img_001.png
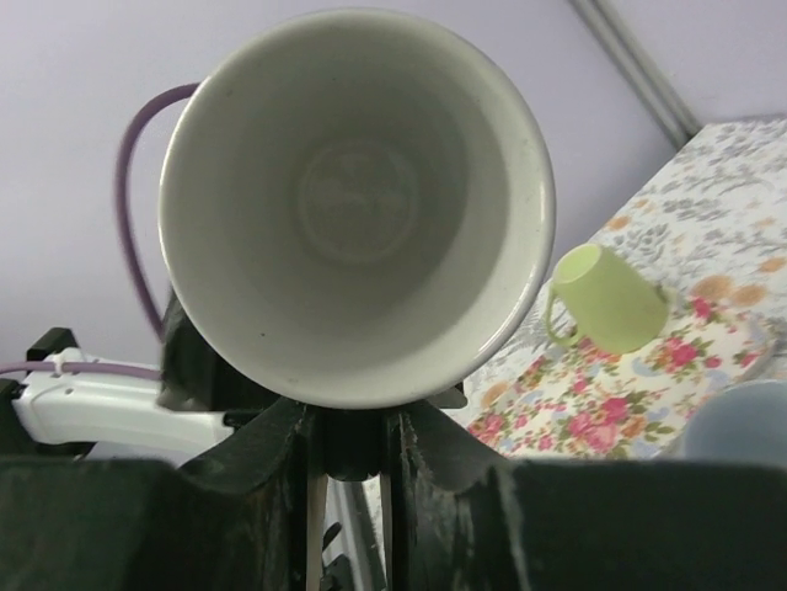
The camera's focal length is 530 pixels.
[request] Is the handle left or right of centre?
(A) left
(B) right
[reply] (B)
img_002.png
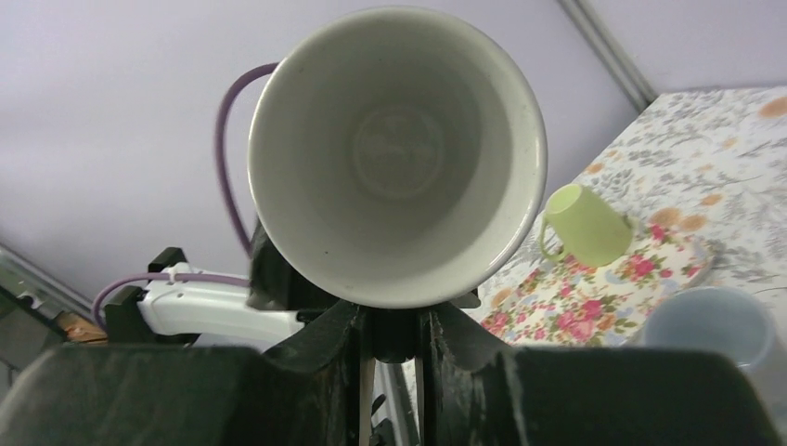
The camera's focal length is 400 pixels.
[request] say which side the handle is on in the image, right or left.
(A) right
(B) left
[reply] (A)
